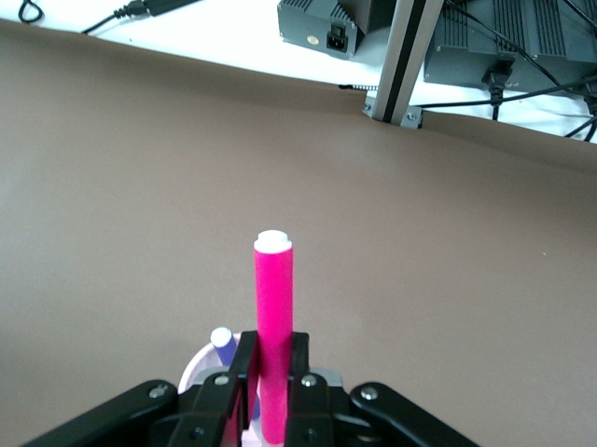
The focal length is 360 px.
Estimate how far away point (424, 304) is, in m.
0.378
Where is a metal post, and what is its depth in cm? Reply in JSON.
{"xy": [401, 60], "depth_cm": 37.6}
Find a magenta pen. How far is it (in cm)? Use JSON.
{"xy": [275, 318], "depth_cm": 13.9}
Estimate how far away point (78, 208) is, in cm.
43.3
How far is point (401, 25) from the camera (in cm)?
34.7
